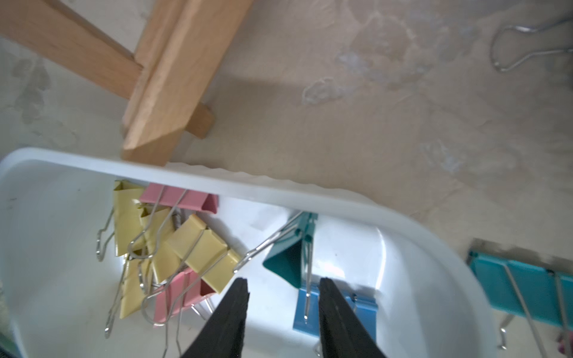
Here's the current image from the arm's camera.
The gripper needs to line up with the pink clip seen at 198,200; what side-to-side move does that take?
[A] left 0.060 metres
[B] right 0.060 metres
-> A
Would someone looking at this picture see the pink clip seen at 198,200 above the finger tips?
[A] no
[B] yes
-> B
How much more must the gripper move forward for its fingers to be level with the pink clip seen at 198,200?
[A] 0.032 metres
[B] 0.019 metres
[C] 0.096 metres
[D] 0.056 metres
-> D
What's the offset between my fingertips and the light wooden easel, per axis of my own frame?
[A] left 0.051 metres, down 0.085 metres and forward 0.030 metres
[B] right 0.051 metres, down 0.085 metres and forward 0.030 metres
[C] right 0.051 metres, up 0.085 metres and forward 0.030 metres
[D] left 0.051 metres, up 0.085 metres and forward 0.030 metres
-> D
